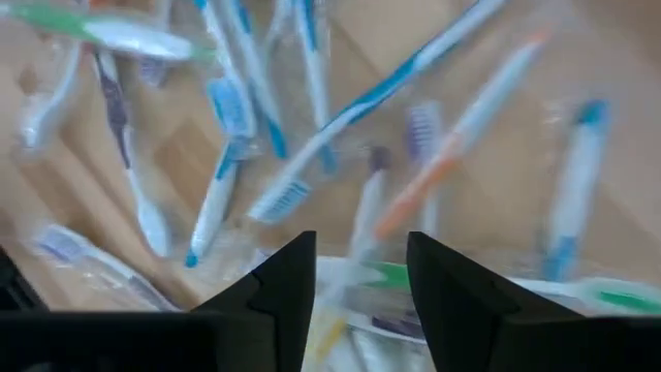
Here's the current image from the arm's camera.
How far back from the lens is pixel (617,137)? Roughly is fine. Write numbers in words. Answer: One hundred forty-seven millimetres.
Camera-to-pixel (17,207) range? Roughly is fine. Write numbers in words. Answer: Two hundred thirty-one millimetres.
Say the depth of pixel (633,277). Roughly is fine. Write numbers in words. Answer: One hundred fifty-two millimetres.
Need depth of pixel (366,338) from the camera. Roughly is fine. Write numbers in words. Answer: One hundred seventy-two millimetres.
